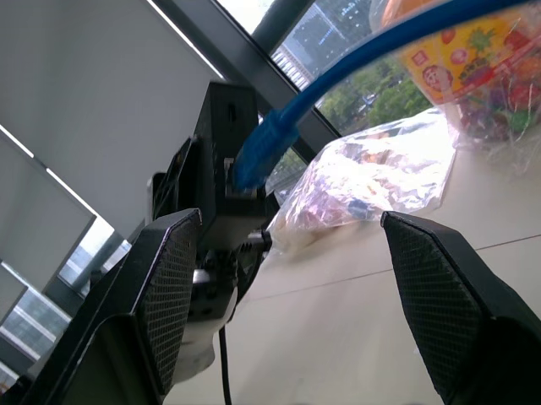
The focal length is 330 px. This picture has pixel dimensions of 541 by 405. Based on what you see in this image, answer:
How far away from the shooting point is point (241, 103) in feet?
0.435

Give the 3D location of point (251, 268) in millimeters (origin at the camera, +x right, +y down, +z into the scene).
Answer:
(-9, 39, 194)

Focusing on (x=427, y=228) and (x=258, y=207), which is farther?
(x=258, y=207)

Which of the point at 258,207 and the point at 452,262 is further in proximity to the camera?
the point at 258,207

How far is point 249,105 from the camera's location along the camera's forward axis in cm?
13.3

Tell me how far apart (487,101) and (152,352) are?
0.384m

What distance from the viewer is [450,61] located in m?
0.331

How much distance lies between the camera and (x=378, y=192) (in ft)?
1.504

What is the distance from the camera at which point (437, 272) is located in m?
0.071

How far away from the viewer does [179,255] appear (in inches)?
3.23

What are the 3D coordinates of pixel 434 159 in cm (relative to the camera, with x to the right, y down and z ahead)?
(21.9, -5.5, 43.1)

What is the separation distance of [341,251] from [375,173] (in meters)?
0.127

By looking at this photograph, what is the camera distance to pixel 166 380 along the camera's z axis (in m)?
0.069

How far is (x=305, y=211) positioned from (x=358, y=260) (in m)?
0.151

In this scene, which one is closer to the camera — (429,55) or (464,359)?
(464,359)

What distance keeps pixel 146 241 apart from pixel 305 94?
0.171 feet

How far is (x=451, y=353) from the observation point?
0.220ft

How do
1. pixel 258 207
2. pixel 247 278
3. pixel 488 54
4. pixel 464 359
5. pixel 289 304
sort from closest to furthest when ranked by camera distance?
pixel 464 359
pixel 258 207
pixel 247 278
pixel 488 54
pixel 289 304

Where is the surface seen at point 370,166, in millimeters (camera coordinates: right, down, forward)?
(159, -54, 510)

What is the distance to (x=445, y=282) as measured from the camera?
0.069m

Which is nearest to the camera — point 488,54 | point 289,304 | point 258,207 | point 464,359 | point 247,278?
point 464,359

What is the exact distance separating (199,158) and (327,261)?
36.5 cm

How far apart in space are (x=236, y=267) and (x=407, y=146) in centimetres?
40.2
